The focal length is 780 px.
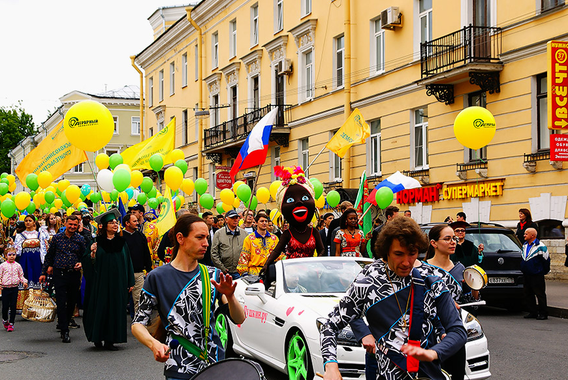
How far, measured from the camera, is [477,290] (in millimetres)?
6447

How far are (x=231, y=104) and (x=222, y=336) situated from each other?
1317 inches

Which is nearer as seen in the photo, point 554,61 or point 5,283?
point 5,283

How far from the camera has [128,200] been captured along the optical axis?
2384cm

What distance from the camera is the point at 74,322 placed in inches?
527

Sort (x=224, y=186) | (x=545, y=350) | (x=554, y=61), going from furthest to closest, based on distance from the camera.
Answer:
(x=224, y=186) → (x=554, y=61) → (x=545, y=350)

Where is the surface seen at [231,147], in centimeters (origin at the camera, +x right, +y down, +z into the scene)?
(-245, -198, 3636)

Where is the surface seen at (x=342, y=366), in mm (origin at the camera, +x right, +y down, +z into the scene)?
(522, 1575, 6933)

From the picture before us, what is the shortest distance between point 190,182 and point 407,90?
7.27 m

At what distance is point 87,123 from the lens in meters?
13.0

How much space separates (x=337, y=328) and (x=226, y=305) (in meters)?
0.65

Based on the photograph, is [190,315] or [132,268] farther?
[132,268]

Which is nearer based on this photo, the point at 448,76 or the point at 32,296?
the point at 32,296

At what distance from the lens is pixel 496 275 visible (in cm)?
1410

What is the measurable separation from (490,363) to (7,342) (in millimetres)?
6741

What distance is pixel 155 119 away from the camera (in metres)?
50.8

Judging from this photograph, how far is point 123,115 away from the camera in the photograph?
228ft

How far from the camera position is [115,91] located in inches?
2838

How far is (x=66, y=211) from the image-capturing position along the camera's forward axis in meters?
25.1

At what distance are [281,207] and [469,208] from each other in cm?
1196

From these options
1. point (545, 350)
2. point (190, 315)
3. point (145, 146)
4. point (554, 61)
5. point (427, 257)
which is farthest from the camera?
point (145, 146)

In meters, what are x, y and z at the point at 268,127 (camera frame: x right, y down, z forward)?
(-0.33, -1.28, 16.02)

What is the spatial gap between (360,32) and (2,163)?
195ft
